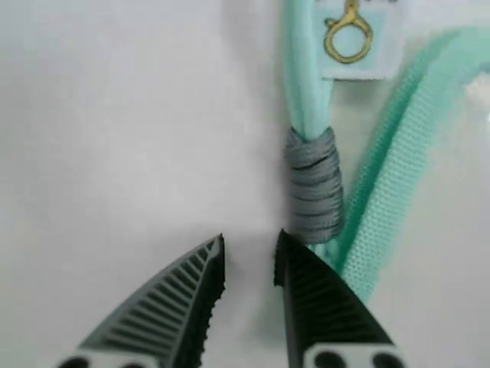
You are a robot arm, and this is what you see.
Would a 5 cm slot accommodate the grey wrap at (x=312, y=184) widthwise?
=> Yep.
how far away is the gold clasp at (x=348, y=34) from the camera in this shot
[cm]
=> 11.5 cm.
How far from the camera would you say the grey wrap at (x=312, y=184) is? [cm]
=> 12.7 cm.
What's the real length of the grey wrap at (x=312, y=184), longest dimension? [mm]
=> 40 mm.
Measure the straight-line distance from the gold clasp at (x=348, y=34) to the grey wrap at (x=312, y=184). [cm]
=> 5.2 cm.
